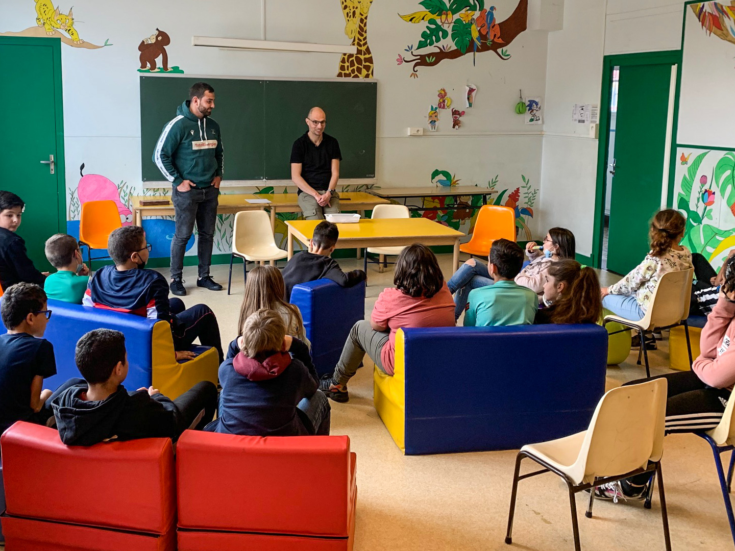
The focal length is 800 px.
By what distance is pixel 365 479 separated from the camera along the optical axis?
345 centimetres

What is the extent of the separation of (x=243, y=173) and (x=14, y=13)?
2469 mm

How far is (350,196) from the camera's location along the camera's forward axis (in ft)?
25.7

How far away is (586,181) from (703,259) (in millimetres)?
3084

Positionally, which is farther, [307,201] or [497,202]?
[497,202]

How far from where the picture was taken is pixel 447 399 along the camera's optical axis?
3.56 meters

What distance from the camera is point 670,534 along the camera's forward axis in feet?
10.2

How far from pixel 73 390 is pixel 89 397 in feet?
0.28

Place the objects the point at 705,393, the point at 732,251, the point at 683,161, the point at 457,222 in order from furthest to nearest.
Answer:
the point at 457,222, the point at 683,161, the point at 732,251, the point at 705,393

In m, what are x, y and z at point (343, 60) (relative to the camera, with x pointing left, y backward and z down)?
(0.24, -7.93, -2.13)

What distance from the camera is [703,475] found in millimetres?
3619

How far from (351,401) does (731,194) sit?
3944 mm

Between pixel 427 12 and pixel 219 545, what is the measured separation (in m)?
6.66

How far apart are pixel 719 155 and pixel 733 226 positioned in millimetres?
583

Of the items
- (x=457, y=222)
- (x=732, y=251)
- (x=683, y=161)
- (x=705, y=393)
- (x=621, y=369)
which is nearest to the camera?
(x=705, y=393)

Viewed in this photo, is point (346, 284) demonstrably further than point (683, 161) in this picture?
No

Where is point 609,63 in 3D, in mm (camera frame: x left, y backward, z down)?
(-2312, -7799, -2039)

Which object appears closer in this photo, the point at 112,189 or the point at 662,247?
the point at 662,247

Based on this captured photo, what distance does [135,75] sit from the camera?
726 centimetres

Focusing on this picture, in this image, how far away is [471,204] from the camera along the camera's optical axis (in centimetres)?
867

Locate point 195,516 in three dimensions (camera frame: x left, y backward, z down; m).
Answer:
(0.56, -2.56, 0.78)

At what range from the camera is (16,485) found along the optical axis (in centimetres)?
254

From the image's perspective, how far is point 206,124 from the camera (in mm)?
6679
